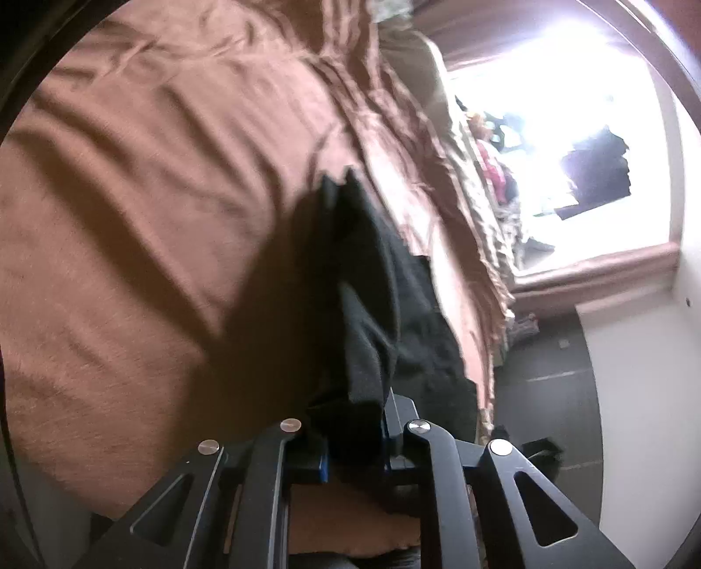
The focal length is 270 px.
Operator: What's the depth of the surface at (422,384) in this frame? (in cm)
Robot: 35.0 cm
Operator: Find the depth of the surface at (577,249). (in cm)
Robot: 164.2 cm
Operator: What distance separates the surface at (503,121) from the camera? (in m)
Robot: 1.499 m
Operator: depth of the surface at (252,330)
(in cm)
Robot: 18.5 cm
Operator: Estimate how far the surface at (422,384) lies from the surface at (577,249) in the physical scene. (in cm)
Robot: 228.6 cm
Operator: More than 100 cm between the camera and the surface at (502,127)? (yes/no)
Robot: yes
